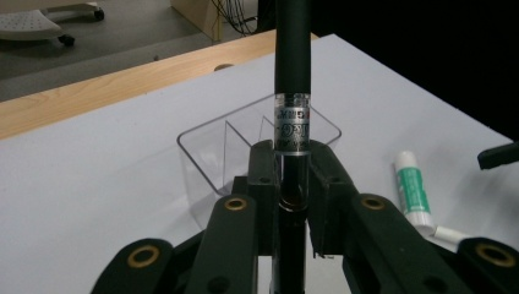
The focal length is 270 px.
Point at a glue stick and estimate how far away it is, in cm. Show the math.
Location: (413, 203)
Endpoints: (401, 197), (424, 191)
Apparent size = √((424 − 401)² + (197 − 191)²) = 24 px
Physical size ≈ 2.4 cm
Depth = focal length × physical size ÷ apparent size = 270 × 2.4 ÷ 24 = 27.0 cm
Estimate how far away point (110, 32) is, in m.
1.577
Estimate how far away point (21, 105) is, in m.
0.346
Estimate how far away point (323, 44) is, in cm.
52.0
